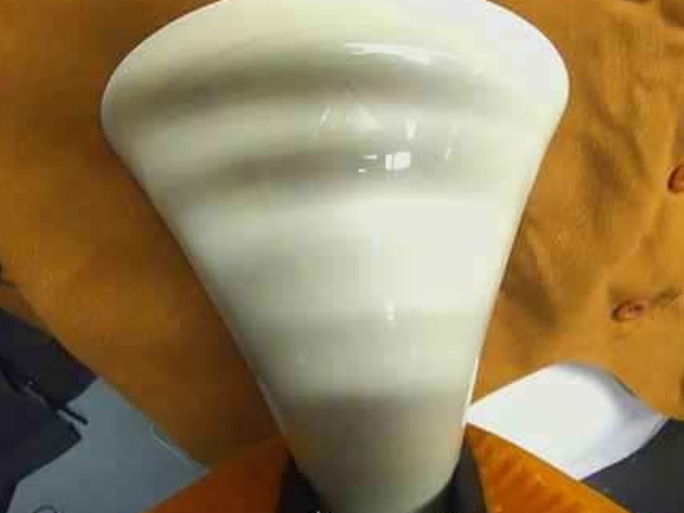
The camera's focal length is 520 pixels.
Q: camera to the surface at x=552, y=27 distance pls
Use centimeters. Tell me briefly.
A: The surface at x=552, y=27 sits about 10.6 cm away.
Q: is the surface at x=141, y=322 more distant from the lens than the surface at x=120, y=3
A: yes
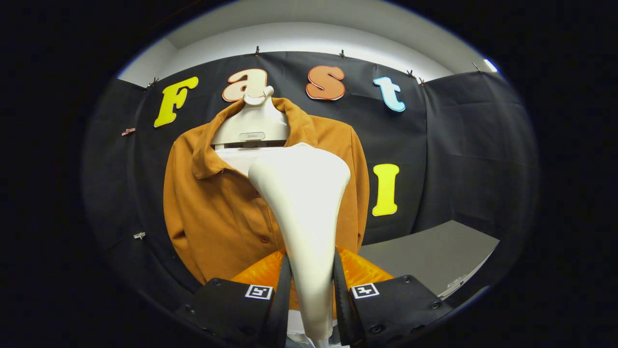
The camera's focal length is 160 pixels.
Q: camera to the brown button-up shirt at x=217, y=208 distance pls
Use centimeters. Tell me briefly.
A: The brown button-up shirt at x=217, y=208 sits about 21.3 cm away.
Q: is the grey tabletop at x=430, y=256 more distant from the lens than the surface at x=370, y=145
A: no
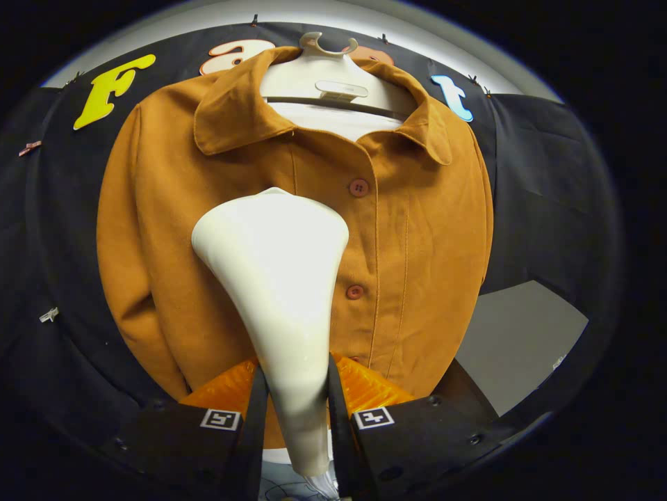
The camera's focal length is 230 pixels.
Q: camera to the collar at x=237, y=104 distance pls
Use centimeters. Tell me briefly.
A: The collar at x=237, y=104 sits about 10.5 cm away.
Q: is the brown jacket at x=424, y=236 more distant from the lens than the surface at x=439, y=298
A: no
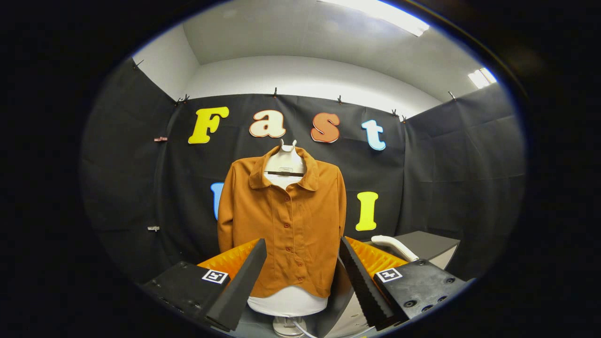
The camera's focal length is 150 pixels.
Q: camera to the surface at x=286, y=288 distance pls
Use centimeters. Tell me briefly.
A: The surface at x=286, y=288 sits about 37.4 cm away.
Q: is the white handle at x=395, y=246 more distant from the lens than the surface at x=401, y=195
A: no
